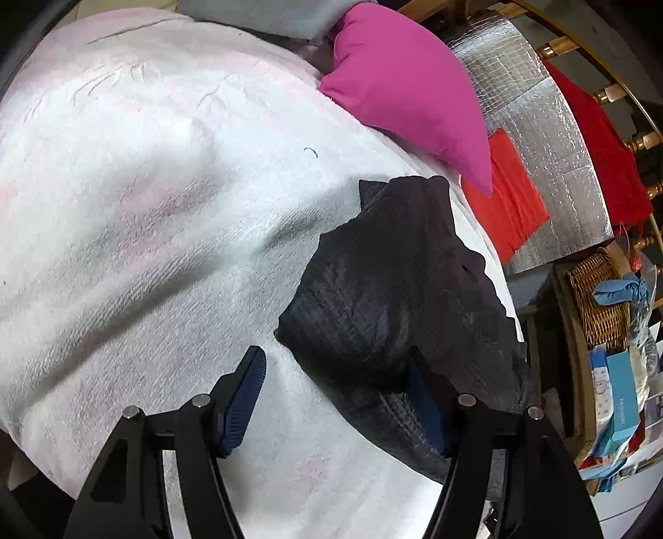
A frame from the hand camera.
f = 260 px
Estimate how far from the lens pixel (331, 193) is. About 205 millimeters
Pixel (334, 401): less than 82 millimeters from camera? No
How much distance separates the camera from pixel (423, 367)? About 96 millimeters
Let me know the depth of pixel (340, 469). About 132 millimeters
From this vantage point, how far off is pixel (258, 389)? About 103 millimeters
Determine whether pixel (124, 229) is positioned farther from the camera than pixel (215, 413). Yes
